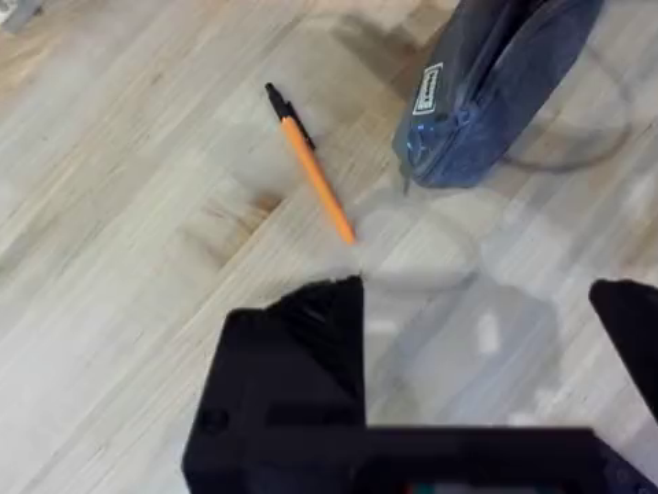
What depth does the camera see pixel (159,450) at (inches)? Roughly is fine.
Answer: 15 in
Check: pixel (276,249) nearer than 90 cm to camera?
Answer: Yes
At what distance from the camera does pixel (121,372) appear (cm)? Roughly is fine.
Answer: 39 cm
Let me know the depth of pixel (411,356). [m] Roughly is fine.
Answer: 0.38 m
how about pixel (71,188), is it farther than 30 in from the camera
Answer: No
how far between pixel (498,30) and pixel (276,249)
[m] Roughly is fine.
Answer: 0.22 m
